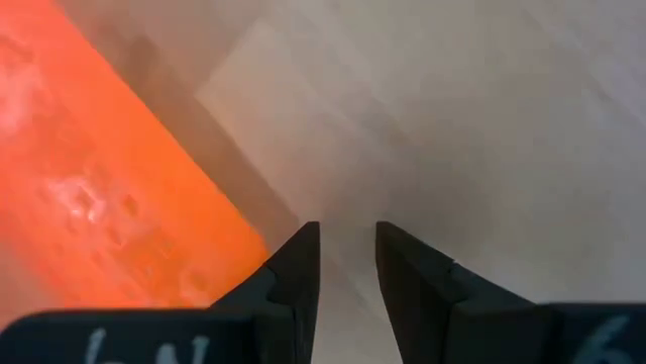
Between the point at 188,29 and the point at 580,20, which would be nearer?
the point at 580,20

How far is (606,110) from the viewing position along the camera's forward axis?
89 millimetres

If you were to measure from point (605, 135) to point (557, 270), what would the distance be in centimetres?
4.1

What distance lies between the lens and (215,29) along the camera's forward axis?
0.114 meters

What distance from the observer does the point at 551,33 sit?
9.0cm

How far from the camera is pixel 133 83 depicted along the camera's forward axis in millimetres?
124

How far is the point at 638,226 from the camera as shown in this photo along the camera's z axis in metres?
0.090

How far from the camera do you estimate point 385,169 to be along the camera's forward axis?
105 mm

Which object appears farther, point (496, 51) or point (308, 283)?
point (496, 51)

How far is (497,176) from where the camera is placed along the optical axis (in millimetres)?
98

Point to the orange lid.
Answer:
(91, 173)

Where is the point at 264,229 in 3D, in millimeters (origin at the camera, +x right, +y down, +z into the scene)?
(-21, 17, 118)

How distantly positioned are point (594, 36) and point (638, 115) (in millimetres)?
24

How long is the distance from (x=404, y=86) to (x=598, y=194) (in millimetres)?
63

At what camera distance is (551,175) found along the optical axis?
0.094 meters

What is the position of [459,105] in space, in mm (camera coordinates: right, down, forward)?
(41, -23, 98)

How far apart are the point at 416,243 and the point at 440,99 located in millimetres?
45
